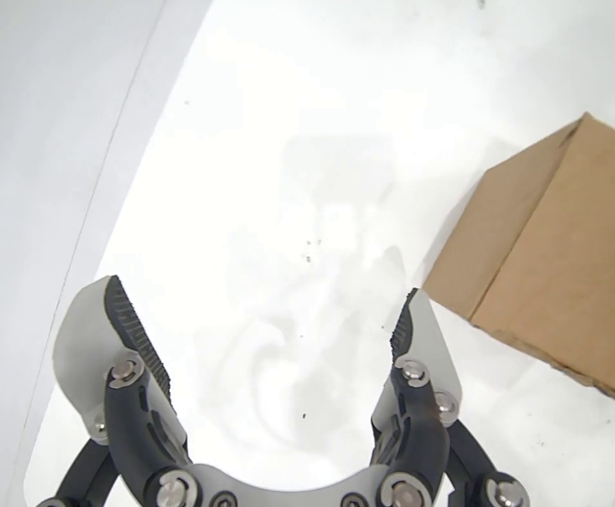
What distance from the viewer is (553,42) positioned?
182 mm

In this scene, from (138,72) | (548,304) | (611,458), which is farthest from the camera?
(138,72)

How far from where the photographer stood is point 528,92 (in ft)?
0.606

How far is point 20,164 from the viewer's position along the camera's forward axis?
3.249ft

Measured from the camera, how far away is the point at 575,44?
0.591 feet

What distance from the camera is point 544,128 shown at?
18.4cm

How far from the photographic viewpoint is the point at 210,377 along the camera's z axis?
0.212 meters

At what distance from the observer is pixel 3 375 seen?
0.895 m

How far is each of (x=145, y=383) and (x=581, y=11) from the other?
0.918 ft

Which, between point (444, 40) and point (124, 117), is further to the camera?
point (124, 117)

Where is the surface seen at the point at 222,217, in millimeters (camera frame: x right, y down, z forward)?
(-57, -24, 210)

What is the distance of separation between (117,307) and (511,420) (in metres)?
0.229

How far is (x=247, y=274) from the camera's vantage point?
208mm

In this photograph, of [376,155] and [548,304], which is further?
[376,155]

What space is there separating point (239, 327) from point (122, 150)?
98.5cm

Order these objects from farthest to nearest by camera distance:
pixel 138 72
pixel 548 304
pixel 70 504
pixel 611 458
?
pixel 138 72 → pixel 611 458 → pixel 548 304 → pixel 70 504

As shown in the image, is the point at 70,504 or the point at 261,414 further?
the point at 261,414

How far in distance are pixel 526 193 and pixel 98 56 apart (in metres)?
1.259

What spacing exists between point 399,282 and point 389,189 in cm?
5.7

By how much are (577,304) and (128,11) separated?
4.240 feet

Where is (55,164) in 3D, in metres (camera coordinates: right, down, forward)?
(-0.823, -0.298, 0.973)

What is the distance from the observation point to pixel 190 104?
212mm

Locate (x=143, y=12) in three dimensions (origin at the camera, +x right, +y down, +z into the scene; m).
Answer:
(-0.489, -0.721, 0.937)
